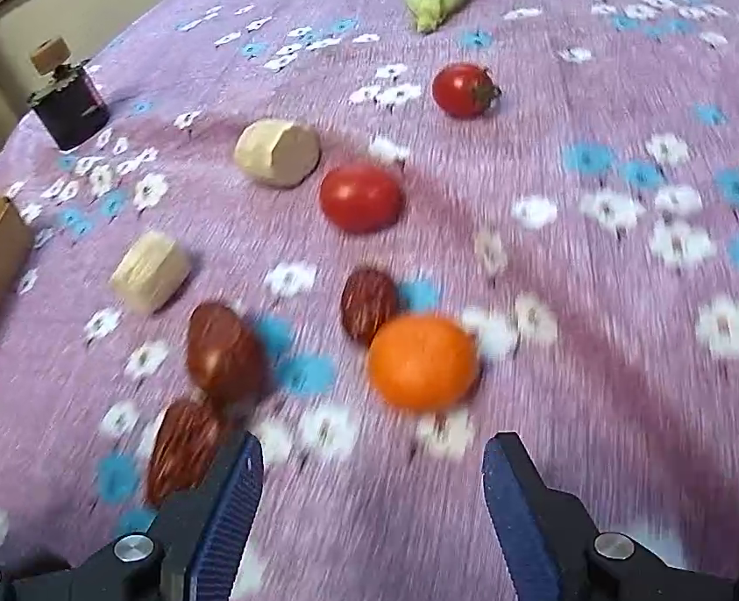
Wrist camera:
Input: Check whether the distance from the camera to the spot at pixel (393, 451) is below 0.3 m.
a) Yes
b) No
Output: a)
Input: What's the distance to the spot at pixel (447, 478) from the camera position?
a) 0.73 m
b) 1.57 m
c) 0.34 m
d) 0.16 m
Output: d)
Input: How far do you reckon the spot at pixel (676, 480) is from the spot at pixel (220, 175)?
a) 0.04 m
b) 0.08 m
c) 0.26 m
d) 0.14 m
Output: c)
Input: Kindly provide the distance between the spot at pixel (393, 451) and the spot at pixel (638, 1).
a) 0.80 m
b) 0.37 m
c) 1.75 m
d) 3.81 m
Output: b)
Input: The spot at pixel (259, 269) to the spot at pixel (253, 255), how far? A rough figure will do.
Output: 0.01 m.
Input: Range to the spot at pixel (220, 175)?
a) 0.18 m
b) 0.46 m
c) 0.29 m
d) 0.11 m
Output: c)
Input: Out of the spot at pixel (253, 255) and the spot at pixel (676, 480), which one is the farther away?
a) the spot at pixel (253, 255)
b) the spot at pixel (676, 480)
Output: a)
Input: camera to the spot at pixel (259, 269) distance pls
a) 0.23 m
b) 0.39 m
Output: a)
